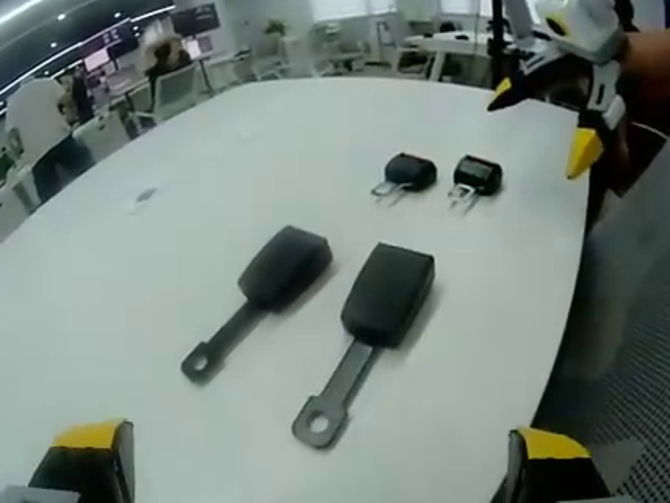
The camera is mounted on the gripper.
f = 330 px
Input: depth from camera for point [88, 212]
Report lengths in millimetres. Roughly is fine.
Output: About 486 millimeters.
Input: Find the distance between point [88, 212] and point [163, 332]. Report lengths in millimetres. Roughly is fine.
Output: Best guess: 409 millimeters.
Input: Say the depth of point [506, 394]. Report lengths in millimetres. Roughly is fine.
Output: Maybe 180 millimeters.
Input: point [257, 375] further from lens than point [262, 253]
Output: No
Input: please estimate depth for point [313, 423]
Report lengths in millimetres. Roughly is fine.
Output: Somewhere near 185 millimeters.
Input: the depth at point [163, 332]? Report lengths in millimetres. Roughly is fine.
Output: Around 254 millimeters.
